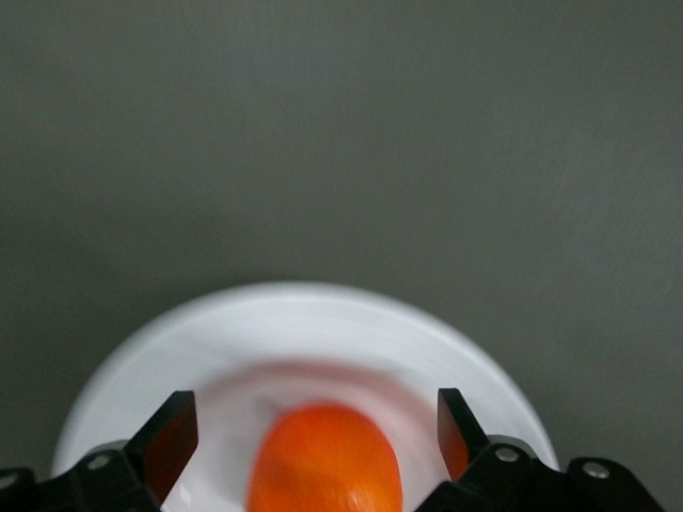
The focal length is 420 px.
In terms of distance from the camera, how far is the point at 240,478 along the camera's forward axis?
0.657 feet

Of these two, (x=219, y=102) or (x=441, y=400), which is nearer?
(x=441, y=400)

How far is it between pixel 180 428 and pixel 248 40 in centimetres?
16.5

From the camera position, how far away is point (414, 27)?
0.184 meters

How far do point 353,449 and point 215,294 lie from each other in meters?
0.098

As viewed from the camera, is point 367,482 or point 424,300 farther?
point 424,300

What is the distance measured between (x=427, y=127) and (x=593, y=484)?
0.489ft

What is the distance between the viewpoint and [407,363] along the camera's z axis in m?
0.181

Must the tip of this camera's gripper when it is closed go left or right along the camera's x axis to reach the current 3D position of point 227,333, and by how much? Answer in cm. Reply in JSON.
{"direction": "left", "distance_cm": 3.9}

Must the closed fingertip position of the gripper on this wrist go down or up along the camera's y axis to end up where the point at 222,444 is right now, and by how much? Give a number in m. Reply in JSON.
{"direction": "down", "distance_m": 0.025}

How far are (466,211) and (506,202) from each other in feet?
0.061

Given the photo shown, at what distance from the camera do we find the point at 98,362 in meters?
0.213

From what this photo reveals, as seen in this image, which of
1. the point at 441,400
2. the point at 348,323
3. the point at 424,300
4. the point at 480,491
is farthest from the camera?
the point at 424,300

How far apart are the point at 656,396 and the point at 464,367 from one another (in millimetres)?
105

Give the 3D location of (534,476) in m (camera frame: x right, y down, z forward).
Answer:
(0.046, 0.052, 0.100)

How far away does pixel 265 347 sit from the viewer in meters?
0.179

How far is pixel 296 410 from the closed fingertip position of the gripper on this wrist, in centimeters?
2.9

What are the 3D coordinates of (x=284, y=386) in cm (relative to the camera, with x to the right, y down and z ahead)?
(-2.8, 5.8, 18.9)

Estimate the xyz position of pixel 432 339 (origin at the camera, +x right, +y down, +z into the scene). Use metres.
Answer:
(0.038, 0.034, 0.179)

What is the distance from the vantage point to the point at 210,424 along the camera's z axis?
191mm

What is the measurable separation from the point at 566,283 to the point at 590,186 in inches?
1.83

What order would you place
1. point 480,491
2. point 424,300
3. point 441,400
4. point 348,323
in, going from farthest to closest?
point 424,300 > point 348,323 > point 441,400 > point 480,491

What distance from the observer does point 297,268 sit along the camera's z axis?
20.1 cm

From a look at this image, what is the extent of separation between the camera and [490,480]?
9.5 cm

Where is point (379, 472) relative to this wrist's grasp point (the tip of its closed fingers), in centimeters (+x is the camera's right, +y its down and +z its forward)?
(2.4, 2.3, 0.2)

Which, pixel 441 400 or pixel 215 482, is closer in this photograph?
pixel 441 400

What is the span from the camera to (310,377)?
0.187 meters
